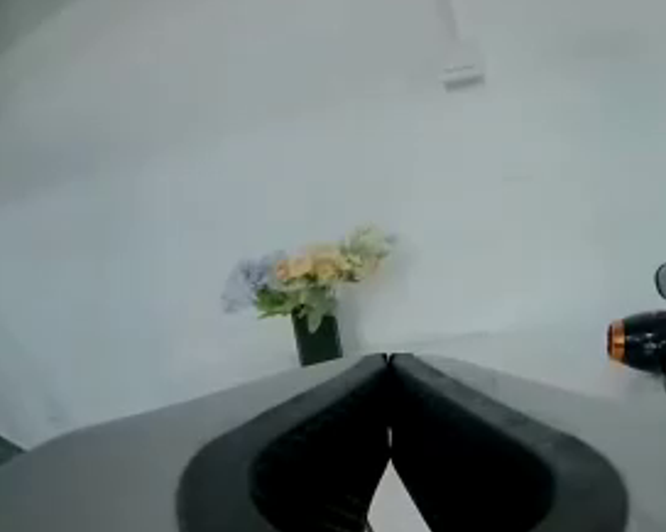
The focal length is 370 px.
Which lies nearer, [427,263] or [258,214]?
[427,263]

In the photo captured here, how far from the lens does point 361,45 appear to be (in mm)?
776

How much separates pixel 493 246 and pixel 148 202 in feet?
3.208

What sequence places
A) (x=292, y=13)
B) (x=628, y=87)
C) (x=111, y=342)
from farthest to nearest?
(x=111, y=342) → (x=292, y=13) → (x=628, y=87)

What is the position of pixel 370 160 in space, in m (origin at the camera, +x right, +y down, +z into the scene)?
(0.084, -0.238, 0.810)

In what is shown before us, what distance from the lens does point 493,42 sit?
2.180 feet

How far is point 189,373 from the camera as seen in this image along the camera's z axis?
1.099 meters

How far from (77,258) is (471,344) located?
1.324 m

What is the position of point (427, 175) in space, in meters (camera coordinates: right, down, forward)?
(0.205, -0.195, 0.769)

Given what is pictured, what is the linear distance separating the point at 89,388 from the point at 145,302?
53.6 cm

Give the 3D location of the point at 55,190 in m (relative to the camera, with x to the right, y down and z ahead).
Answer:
(-1.090, -0.242, 1.277)

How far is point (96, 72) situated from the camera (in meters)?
1.133

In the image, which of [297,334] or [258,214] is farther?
[258,214]

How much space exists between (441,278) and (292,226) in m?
0.376

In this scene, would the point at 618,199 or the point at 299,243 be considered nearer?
the point at 618,199

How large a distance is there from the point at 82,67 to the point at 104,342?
39.81 inches

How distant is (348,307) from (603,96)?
75.0 centimetres

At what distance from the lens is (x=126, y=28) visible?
1060 millimetres

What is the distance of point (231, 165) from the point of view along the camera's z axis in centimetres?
94.9

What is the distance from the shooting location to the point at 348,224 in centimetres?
85.0

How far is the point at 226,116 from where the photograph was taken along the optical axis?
0.938m

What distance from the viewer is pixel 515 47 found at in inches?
25.57

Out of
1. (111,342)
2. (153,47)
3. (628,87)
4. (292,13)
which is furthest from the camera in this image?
(111,342)
